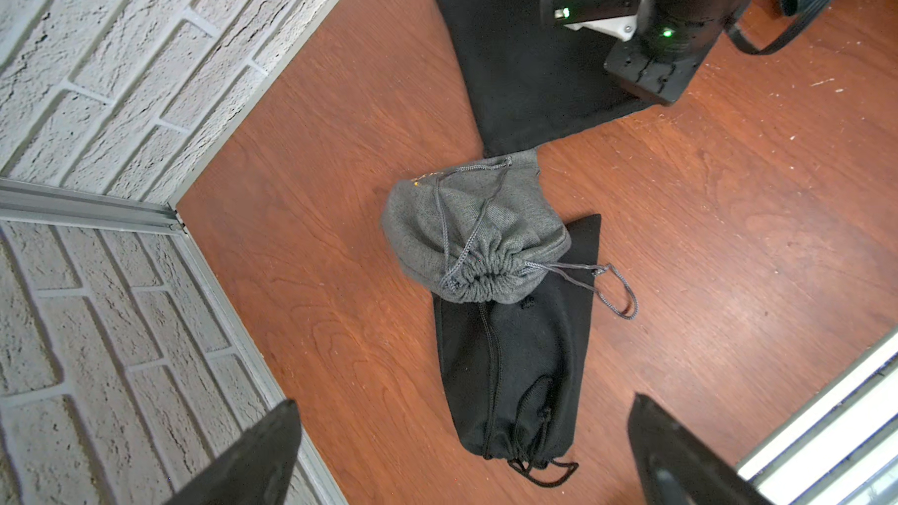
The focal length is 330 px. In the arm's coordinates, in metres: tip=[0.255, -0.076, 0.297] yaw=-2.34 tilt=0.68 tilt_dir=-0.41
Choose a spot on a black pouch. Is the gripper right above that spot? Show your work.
Black pouch: at (512, 350)
Where the gripper would land: (534, 318)
Gap right in the picture: about -0.021 m
Gap up in the picture: about -0.027 m
Picture right, in the arm's axes = (cos(yaw), sin(yaw)) = (cos(-2.34), sin(-2.34)) = (-0.696, -0.718)
Picture up, in the arm's axes = (-sin(yaw), cos(yaw)) = (0.718, -0.696)
Move = gap right * picture right + gap up * picture up = -0.021 * (-0.696, -0.718) + (-0.027) * (0.718, -0.696) = (-0.005, 0.034) m
Goal = tip + move = (0.255, -0.076) + (-0.005, 0.034) = (0.250, -0.042) m
Length of the move = sqrt((-0.005)^2 + 0.034^2) = 0.034 m
Lined up (within 0.02 m)? 0.034 >= 0.02, so no
